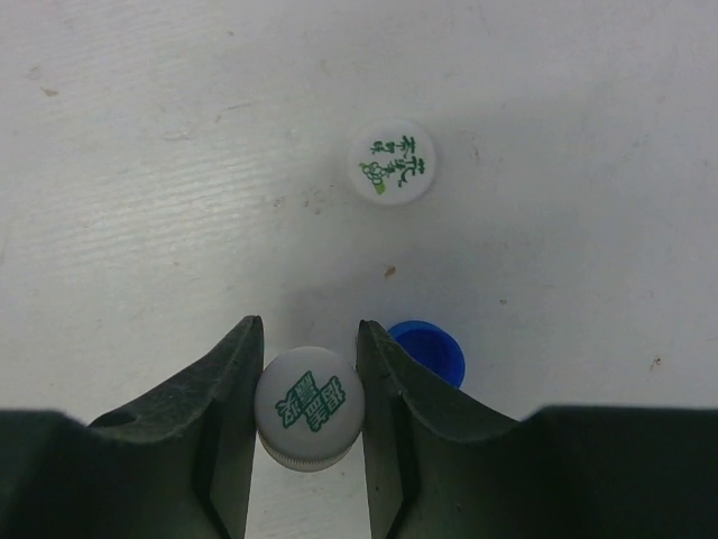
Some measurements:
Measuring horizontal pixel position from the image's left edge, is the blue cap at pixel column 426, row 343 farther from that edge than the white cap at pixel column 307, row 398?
yes
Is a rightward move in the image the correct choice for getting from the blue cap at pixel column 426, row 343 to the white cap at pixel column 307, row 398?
no
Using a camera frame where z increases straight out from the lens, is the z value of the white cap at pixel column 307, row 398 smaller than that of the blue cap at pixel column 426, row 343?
yes
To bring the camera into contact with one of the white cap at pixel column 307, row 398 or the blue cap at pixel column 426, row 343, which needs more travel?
the blue cap
